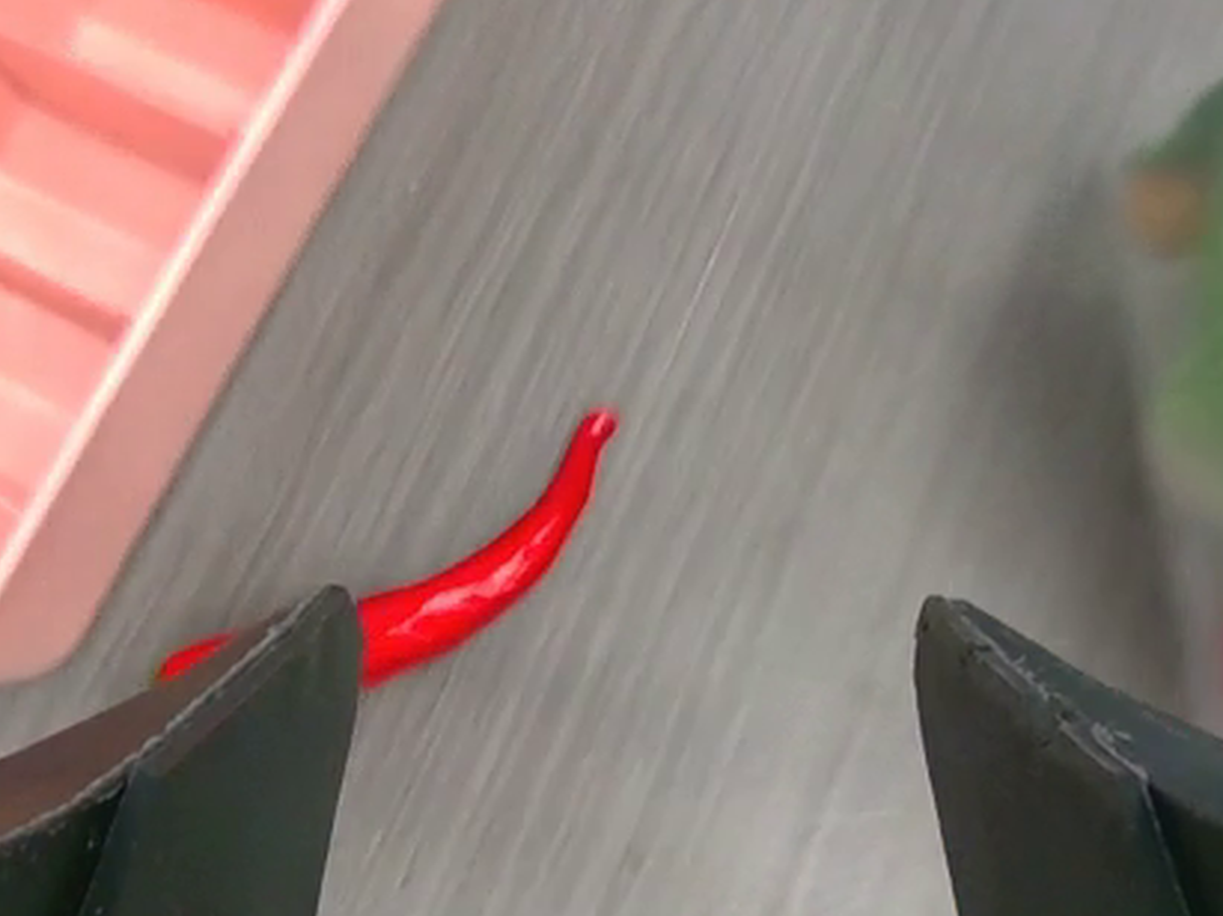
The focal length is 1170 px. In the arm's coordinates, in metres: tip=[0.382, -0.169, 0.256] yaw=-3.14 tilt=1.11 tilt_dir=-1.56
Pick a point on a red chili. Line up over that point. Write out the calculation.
Red chili: at (424, 620)
Where the gripper would land: (652, 703)
Offset right in the image ≈ -0.068 m
Offset up in the image ≈ 0.023 m
Image right, in the arm's axes = (cos(yaw), sin(yaw)) = (cos(-3.14), sin(-3.14)) = (-1.000, -0.002)
Image up, in the arm's axes = (-sin(yaw), cos(yaw)) = (0.002, -1.000)
Move = offset right × image right + offset up × image up = -0.068 × (-1.000, -0.002) + 0.023 × (0.002, -1.000) = (0.068, -0.023) m
Goal = tip + move = (0.382, -0.169) + (0.068, -0.023) = (0.450, -0.192) m
Length of the move = √(0.068² + (-0.023)²) = 0.072 m
Lined up before moving (within 0.02 m)? 0.072 ≥ 0.02, so no
